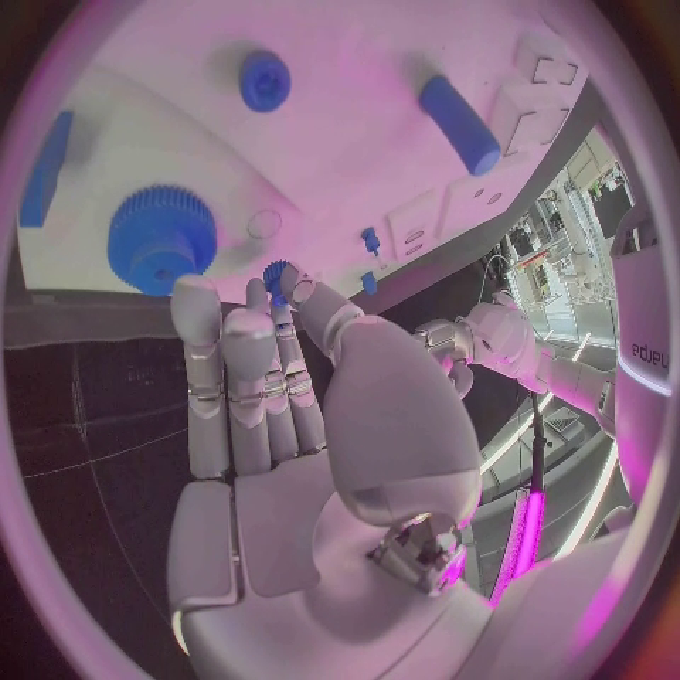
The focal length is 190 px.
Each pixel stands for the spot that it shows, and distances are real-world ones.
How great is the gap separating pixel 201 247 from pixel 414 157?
139 millimetres

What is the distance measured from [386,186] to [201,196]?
11.8 cm

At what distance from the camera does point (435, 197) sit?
0.15 meters

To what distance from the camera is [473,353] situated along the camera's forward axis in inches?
10.83

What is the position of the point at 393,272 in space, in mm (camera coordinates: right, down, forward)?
(105, -93, 317)

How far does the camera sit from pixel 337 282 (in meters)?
0.27

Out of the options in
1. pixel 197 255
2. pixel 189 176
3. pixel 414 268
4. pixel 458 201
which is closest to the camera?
pixel 189 176

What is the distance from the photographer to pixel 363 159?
8.8 cm

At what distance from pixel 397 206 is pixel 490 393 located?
1.46 m

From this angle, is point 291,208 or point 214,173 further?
point 291,208

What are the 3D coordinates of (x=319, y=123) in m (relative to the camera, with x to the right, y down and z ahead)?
(-0.006, -0.073, 0.061)

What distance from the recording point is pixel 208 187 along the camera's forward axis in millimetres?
71

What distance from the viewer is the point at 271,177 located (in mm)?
76

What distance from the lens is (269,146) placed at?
0.202ft

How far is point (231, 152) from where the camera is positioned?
2.44 inches

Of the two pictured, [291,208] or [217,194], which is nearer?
[217,194]

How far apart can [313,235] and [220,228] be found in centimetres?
7.6
